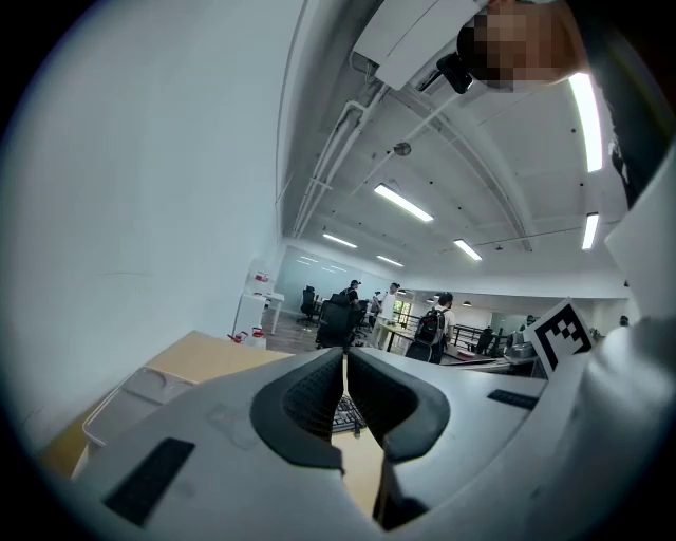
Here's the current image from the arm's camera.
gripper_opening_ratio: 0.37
Query: What is the distance between the camera and the point at <246, 276>? Answer in a sentence.
Result: In camera coordinates, the point at <246, 276> has a depth of 1.72 meters.
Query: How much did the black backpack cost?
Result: Can't tell the backpack's price from a photo.
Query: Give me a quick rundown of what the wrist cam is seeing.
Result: It's a fisheye view of an open office with white walls, exposed ceiling pipes and strip lights. The dark gripper fingers are in the foreground over a light wood surface. Further back there are people, desks and black office chairs.
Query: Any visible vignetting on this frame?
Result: Yes, the corners go black around the round fisheye image.
Query: Distance, the keyboard at <345, 413> to the point at <361, 258>? Answer in a sentence.
Result: The vector from the keyboard at <345, 413> to the point at <361, 258> has a length of 4.62 meters.
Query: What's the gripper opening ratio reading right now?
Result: The gripper opening ratio reads 0.37.
Query: How far does the point at <262, 172> lie from the point of view of this shot? Answer in a sentence.
Result: The range from the camera to the point at <262, 172> is 1.02 meters.
